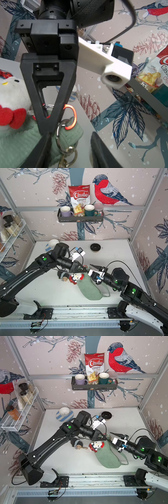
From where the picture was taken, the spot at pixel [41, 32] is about 8.5 centimetres away.
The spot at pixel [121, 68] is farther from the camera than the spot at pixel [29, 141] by 3.5 centimetres.
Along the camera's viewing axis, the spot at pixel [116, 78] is 13.5 centimetres out.
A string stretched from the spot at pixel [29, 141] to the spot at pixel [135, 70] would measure 51.3 centimetres.
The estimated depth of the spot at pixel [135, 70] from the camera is 49.1 centimetres.
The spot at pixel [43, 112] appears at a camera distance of 9.6 centimetres.
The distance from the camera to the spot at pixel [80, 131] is 10.5 centimetres.
